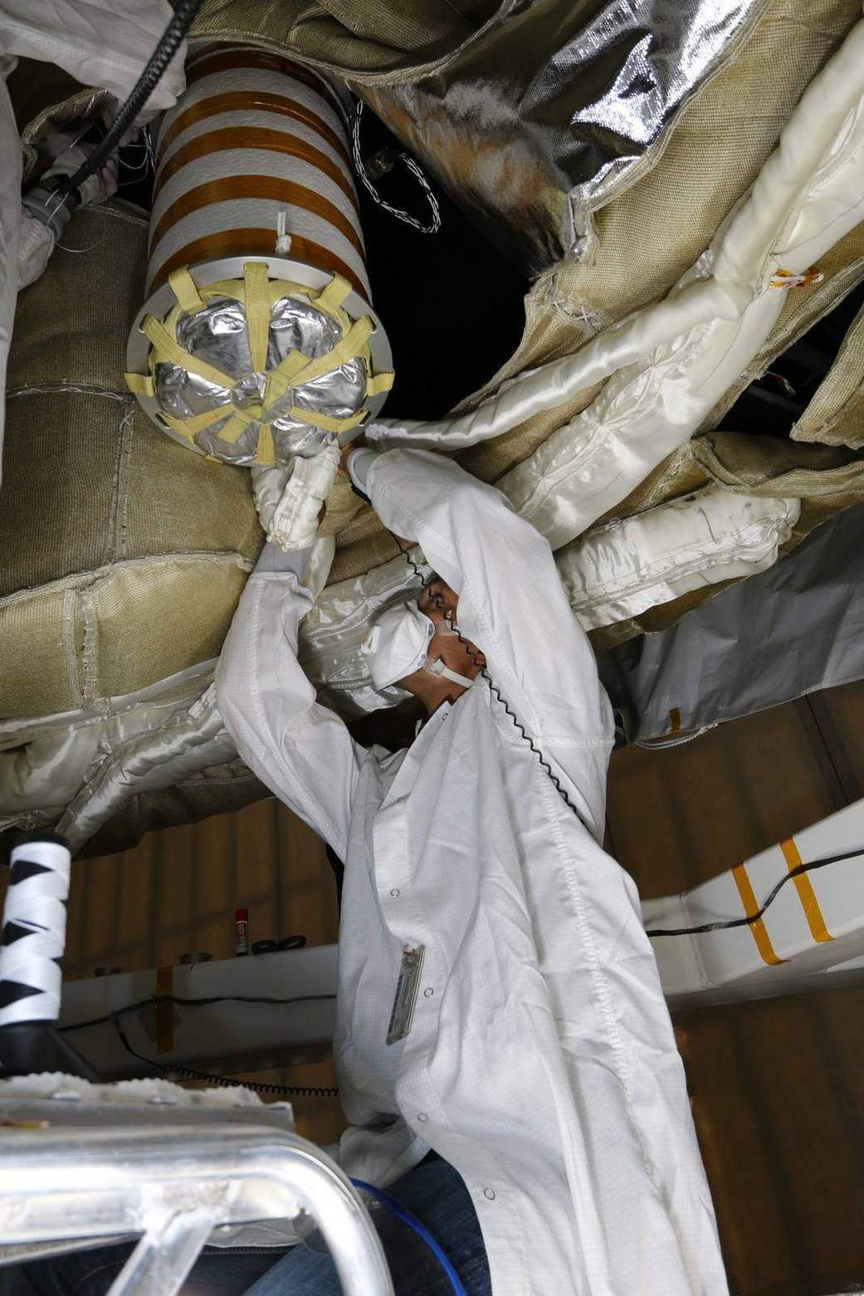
is the crumpled silver foil at (235,362) thinner than 50 centimetres across
Yes or no?
Yes
Quick one: is the white face mask at (403,647) under 18 centimetres wide? Yes or no?
Yes
Estimate how far the white face mask at (403,647) lies from the crumpled silver foil at (235,362) in the physical scene. In centimetres, please. Just the number.
51
